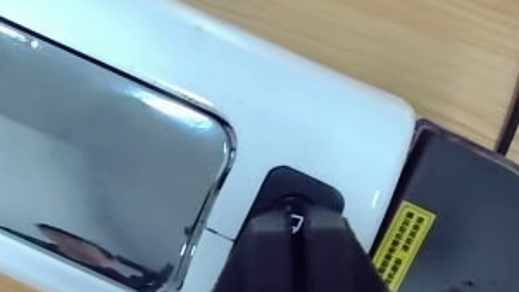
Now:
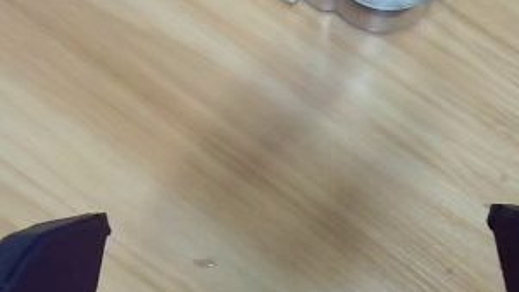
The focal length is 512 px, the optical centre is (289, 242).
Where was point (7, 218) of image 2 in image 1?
out of view
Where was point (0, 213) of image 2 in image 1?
out of view
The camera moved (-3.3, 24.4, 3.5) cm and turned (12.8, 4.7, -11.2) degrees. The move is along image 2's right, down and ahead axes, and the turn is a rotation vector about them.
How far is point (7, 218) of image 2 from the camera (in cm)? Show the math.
Same point in image 1: out of view, so can't triangulate
Estimated depth ≈ 29.8 cm
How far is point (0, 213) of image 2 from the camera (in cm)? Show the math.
Same point in image 1: out of view, so can't triangulate
Estimated depth ≈ 29.8 cm
